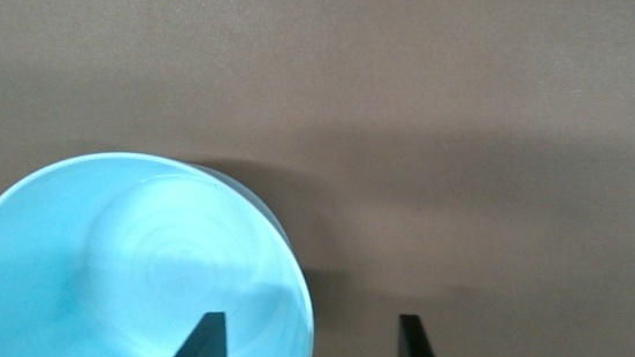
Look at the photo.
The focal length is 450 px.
1. Compute the distance between the fingertips and the blue bowl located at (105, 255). Reply in plain English.
From the end effector fingertips to the blue bowl it is 9.6 cm.
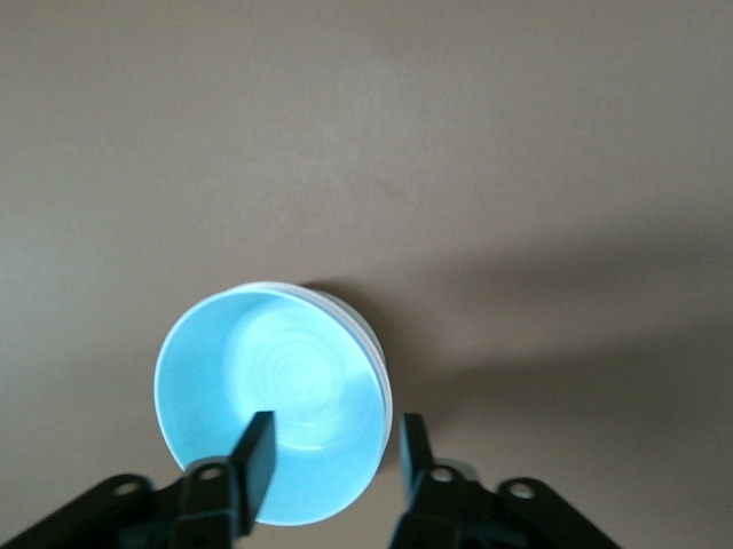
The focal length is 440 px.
2. Compute the distance between the fingertips and the blue bowl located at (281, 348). Reply in plain English.
From the end effector fingertips to the blue bowl it is 9.6 cm.
